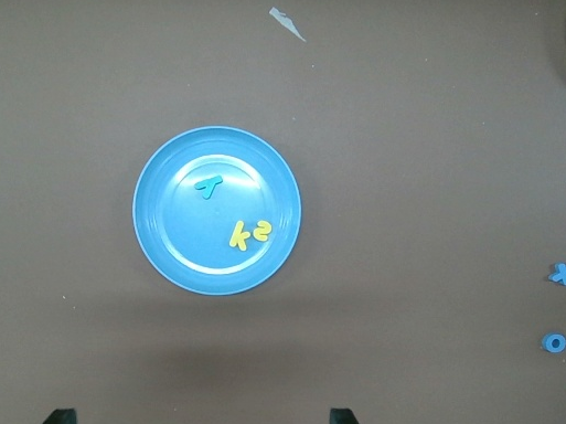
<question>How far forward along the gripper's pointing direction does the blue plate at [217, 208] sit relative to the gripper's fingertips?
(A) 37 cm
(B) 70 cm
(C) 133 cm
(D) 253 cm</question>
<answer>A</answer>
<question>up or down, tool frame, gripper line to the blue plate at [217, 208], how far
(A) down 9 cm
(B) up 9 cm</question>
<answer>B</answer>
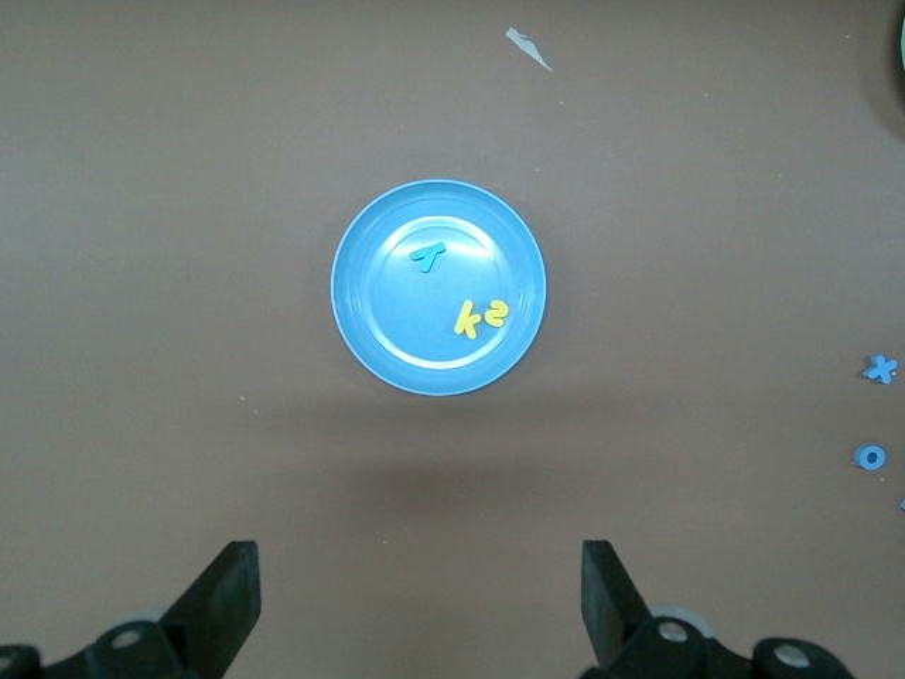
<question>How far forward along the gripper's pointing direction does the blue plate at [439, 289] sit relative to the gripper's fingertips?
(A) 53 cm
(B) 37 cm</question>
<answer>B</answer>
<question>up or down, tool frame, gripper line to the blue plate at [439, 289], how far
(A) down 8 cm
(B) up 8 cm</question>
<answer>B</answer>
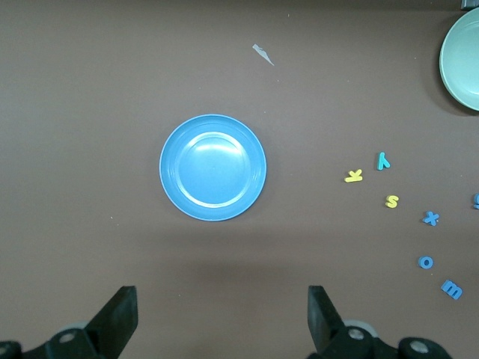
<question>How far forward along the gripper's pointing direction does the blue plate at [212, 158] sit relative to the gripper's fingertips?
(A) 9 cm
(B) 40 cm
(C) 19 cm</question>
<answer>B</answer>
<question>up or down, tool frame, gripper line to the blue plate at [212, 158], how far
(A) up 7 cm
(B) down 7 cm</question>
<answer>A</answer>
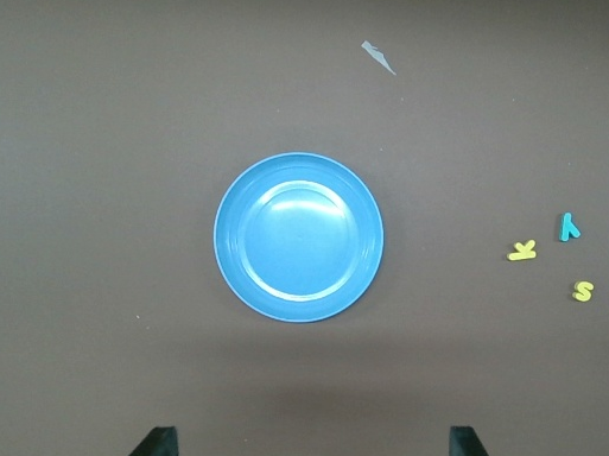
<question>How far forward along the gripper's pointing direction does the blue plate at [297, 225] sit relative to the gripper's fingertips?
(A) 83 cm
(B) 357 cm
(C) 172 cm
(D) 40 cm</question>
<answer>D</answer>
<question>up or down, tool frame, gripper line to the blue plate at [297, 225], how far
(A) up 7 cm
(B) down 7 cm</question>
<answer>A</answer>
